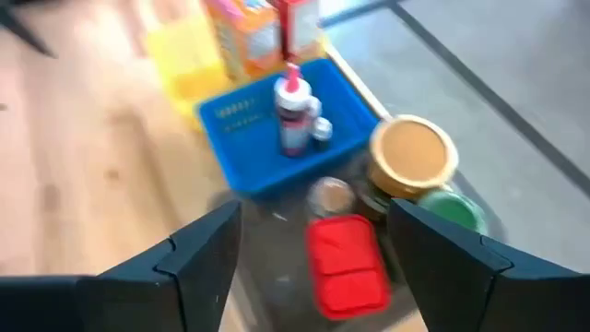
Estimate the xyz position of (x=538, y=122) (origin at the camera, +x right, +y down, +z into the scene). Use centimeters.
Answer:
(88.8, -15.3, 107.5)

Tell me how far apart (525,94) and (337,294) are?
1323 mm

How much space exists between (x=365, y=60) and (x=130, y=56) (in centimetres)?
99.1

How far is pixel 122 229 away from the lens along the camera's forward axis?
0.30 meters

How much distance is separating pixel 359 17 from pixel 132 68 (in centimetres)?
120.1

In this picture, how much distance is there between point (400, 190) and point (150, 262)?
0.18 meters

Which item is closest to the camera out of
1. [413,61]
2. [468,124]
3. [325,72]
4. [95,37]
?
[325,72]

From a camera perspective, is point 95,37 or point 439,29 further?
point 439,29

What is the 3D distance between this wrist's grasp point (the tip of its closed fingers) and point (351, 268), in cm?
11.1

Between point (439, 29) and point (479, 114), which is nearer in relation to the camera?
point (479, 114)

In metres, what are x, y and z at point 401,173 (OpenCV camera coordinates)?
(0.074, 0.006, 0.205)

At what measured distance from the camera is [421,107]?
3.632ft

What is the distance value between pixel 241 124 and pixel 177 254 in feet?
0.95

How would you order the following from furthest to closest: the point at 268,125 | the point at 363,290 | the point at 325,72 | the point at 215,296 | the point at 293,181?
1. the point at 268,125
2. the point at 325,72
3. the point at 293,181
4. the point at 363,290
5. the point at 215,296

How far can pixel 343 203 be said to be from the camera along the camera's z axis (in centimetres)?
24.9

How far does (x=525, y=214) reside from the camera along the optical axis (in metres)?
0.90

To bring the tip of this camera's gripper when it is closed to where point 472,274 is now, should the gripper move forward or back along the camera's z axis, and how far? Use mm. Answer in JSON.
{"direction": "back", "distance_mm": 44}

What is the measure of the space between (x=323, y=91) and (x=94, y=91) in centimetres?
29.7

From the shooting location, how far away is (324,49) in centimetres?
34.0

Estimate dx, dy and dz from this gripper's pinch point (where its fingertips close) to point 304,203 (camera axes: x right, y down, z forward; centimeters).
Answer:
(0.1, 2.2, 20.4)

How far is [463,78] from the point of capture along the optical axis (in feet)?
3.86

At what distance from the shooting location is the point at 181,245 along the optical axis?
0.231ft

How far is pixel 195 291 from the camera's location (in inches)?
2.68

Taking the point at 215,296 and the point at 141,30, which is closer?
the point at 215,296

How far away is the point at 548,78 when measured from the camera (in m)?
1.18

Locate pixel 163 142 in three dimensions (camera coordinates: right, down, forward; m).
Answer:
(-0.152, -0.026, 0.352)

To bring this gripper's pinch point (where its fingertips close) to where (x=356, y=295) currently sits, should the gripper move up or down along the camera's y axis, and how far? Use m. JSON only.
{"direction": "down", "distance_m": 0.067}
